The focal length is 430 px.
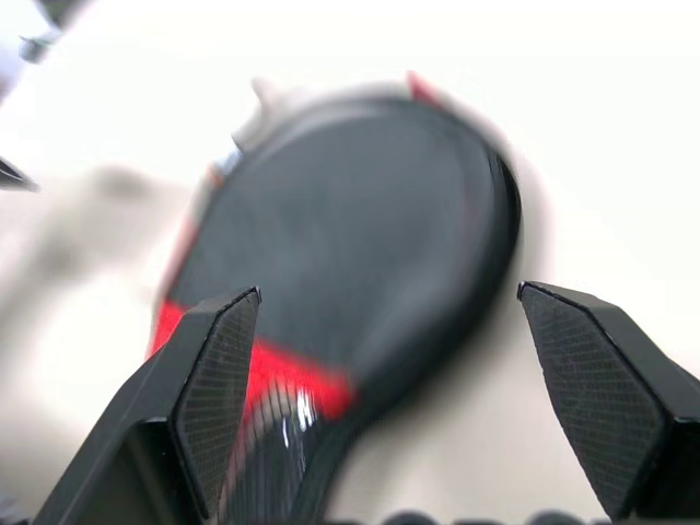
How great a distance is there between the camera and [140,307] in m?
0.27

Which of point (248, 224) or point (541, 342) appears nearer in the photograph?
point (541, 342)

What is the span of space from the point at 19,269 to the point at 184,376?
1.217ft

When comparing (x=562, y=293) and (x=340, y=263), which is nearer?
(x=562, y=293)

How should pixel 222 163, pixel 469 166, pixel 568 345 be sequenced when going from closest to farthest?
pixel 568 345, pixel 469 166, pixel 222 163

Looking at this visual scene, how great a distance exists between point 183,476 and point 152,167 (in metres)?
0.32

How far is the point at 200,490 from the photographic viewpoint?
6.4 cm

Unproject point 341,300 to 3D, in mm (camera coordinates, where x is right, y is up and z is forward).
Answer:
(-1, -16, 187)

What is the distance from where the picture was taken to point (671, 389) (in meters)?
0.06

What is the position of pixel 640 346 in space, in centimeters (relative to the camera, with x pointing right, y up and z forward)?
(4.7, -1.3, 6.8)

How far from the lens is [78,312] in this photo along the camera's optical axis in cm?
29.1

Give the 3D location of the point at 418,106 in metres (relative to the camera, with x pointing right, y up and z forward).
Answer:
(0.038, 0.082, 0.224)

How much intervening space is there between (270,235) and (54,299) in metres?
0.19

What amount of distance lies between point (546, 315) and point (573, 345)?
12 mm

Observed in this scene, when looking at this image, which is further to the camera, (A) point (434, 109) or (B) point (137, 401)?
(A) point (434, 109)

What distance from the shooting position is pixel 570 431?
8.3cm

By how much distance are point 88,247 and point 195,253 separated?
134 mm

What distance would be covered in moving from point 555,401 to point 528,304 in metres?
0.02

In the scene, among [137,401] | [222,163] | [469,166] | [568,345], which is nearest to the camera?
[137,401]

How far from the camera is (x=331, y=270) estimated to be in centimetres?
19.8

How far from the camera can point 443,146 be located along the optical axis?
204 millimetres

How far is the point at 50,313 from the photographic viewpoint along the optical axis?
0.990ft

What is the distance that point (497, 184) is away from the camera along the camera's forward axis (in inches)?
7.30
